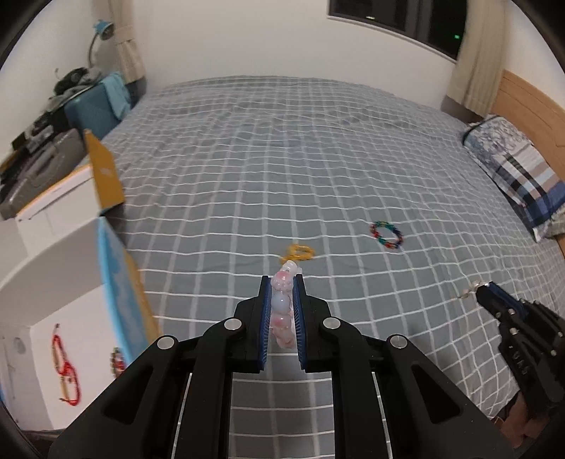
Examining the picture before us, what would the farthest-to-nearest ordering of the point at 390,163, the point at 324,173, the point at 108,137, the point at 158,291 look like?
the point at 108,137 > the point at 390,163 > the point at 324,173 > the point at 158,291

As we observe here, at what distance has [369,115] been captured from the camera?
2.458ft

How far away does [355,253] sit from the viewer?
0.333 metres

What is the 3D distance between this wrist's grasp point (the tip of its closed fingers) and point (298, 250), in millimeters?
209

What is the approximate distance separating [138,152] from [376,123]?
0.874 metres

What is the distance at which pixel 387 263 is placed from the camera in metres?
0.323

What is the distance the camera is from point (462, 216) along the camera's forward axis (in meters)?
0.417

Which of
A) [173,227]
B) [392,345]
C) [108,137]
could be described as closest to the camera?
[392,345]

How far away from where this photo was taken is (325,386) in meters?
0.211

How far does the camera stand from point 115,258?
0.679 feet

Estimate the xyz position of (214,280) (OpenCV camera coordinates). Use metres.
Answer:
(-0.094, 0.068, 0.291)

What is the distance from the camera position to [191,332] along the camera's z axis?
0.242 m

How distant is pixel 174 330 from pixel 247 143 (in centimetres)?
50.7

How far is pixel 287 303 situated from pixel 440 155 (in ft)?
2.864

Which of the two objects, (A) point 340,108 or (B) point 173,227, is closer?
(B) point 173,227

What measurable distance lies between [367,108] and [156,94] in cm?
102.4

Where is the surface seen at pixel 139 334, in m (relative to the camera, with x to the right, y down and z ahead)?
(-0.145, 0.105, 0.169)

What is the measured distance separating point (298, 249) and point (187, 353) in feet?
0.927

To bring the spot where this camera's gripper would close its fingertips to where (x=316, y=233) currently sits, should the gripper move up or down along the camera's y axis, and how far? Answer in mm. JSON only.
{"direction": "up", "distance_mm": 32}

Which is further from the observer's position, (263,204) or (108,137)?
(108,137)

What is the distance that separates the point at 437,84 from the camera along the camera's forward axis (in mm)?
792

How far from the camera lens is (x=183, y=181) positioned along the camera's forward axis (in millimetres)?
446

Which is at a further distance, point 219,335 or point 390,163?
point 390,163

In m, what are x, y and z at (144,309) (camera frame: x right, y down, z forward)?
(-0.180, 0.102, 0.233)

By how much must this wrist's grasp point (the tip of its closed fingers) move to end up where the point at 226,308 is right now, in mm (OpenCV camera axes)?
(-71, 66, 135)

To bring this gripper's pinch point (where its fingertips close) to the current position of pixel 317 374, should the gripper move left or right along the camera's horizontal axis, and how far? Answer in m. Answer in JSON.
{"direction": "right", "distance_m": 0.045}

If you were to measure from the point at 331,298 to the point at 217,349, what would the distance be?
0.250 meters
